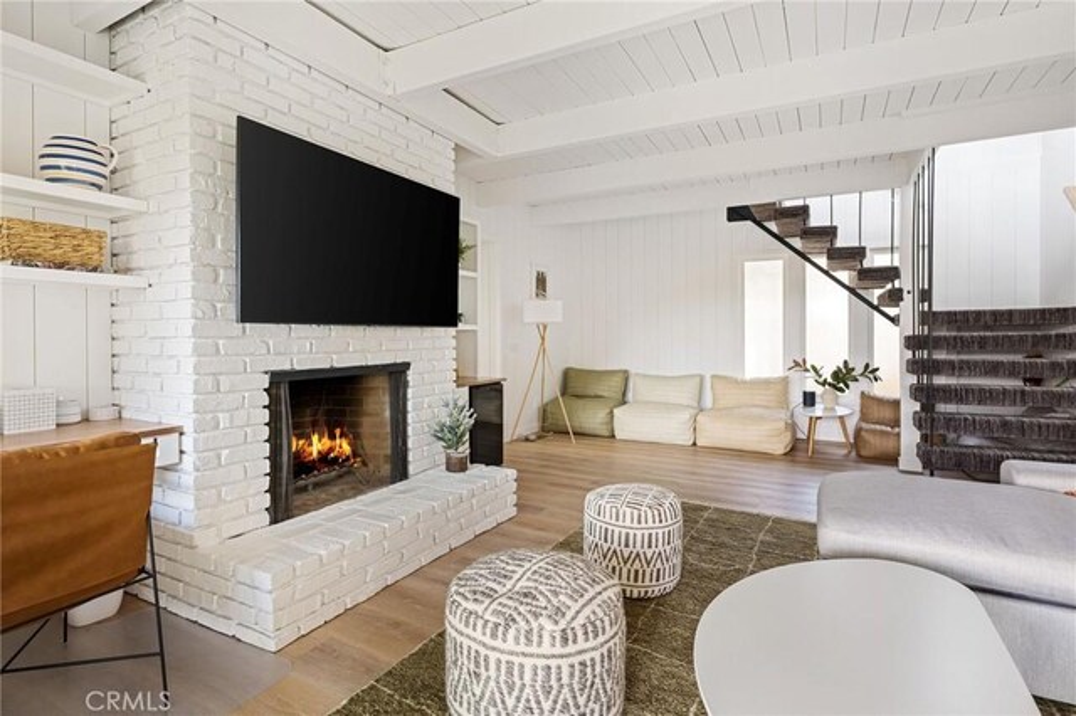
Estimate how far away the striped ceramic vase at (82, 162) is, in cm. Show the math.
Endpoints: (36, 155), (115, 169)
Real size: about 31.2 cm
Size in pixels = sqrt((115 - 36)^2 + (169 - 155)^2) = 80 px
Focal length: about 560 px
Distance = focal length * real size / size in pixels = 560 * 31.2 / 80 = 218.4 cm
